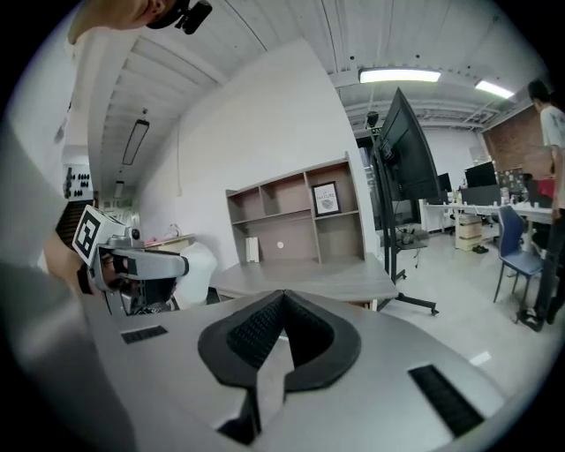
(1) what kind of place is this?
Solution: an office or lab workspace
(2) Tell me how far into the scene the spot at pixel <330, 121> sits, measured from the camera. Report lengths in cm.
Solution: 74 cm
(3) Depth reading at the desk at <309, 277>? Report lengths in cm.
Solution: 62 cm
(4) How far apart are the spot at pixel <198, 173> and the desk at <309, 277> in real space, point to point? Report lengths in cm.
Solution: 152 cm
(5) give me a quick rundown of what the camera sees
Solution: A wide fisheye view over a gripper shows a grey desk with a shelved hutch against a white wall, with a framed item on one shelf. On the right are a large screen on a wheeled stand, a blue chair, a long white table with monitors and a person standing at the edge. On the left is another handheld or robotic device with a black and white square marker on it.
